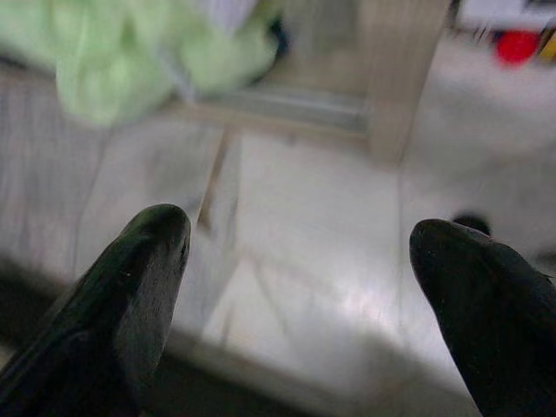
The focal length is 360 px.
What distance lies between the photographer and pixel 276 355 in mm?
663

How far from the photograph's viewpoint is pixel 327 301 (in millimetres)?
644

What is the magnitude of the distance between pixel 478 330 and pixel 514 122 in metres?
0.601

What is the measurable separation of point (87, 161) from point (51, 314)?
2.978 ft

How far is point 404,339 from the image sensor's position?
0.595 meters

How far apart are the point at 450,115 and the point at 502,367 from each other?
1.956ft

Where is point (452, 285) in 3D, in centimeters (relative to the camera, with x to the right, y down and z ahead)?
(4.0, 1.8, 8.3)

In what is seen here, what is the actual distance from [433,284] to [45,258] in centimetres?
100.2

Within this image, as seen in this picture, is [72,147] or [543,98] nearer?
[543,98]

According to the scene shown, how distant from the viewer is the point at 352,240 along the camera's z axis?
25.13 inches

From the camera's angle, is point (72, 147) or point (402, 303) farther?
point (72, 147)

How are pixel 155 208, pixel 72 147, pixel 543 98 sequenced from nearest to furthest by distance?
pixel 155 208
pixel 543 98
pixel 72 147

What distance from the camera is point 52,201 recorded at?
0.876m

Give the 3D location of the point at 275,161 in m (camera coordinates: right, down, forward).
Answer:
(-0.008, -0.094, 0.688)

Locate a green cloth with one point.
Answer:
(131,52)

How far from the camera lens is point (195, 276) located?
0.726m

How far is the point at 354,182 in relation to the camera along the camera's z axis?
640 millimetres

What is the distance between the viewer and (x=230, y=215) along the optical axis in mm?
716
